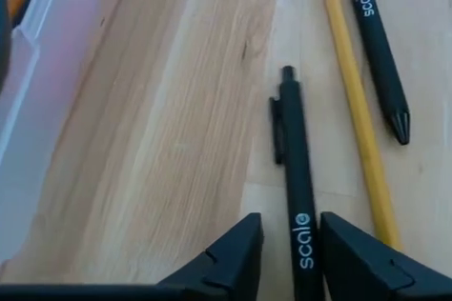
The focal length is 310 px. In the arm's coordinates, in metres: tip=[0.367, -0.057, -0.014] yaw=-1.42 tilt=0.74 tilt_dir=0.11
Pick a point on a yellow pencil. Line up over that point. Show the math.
Yellow pencil: at (382, 213)
Where the gripper would land: (292, 229)
Error right in the picture: about 0.029 m
Error up in the picture: about 0.003 m
Picture right, in the arm's axes = (cos(yaw), sin(yaw)) = (cos(-1.42), sin(-1.42)) = (0.150, -0.989)
Picture up, in the arm's axes = (-sin(yaw), cos(yaw)) = (0.989, 0.150)
Move = error right * picture right + error up * picture up = 0.029 * (0.150, -0.989) + 0.003 * (0.989, 0.150) = (0.007, -0.028) m
New position = tip + move = (0.367, -0.057) + (0.007, -0.028) = (0.374, -0.085) m
Length of the move = sqrt(0.007^2 + (-0.028)^2) = 0.029 m
Lined up before moving (within 0.02 m)? 0.029 >= 0.02, so no
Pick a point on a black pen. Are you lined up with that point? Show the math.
Black pen: at (385, 74)
Where the gripper would land: (292, 229)
Error right in the picture: about 0.036 m
Error up in the picture: about 0.056 m
Picture right, in the arm's axes = (cos(yaw), sin(yaw)) = (cos(-1.42), sin(-1.42)) = (0.150, -0.989)
Picture up, in the arm's axes = (-sin(yaw), cos(yaw)) = (0.989, 0.150)
Move = error right * picture right + error up * picture up = 0.036 * (0.150, -0.989) + 0.056 * (0.989, 0.150) = (0.061, -0.027) m
New position = tip + move = (0.367, -0.057) + (0.061, -0.027) = (0.428, -0.084) m
Length of the move = sqrt(0.061^2 + (-0.027)^2) = 0.067 m
Lined up (within 0.02 m)? 0.067 >= 0.02, so no
